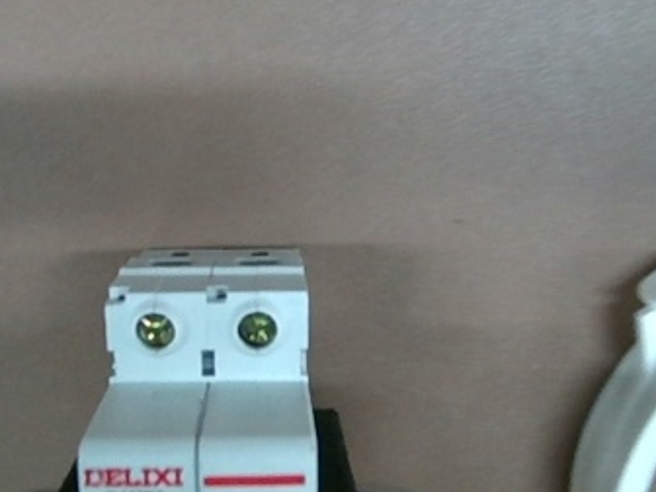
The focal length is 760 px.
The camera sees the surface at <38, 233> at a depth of 16.7cm.
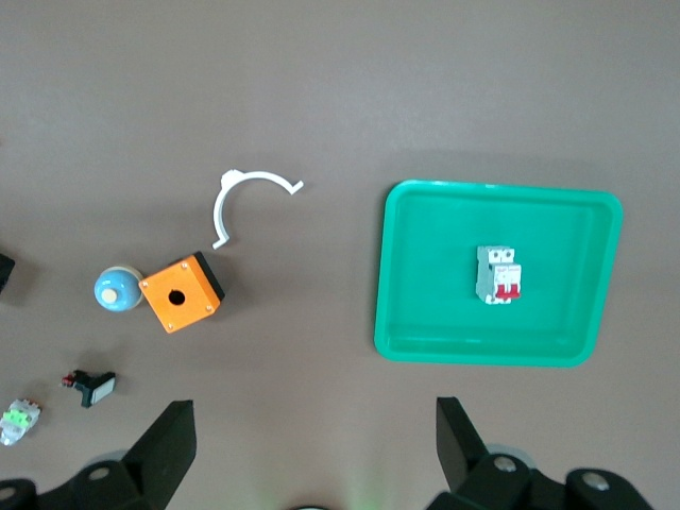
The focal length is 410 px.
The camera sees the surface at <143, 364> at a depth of 62.2cm.
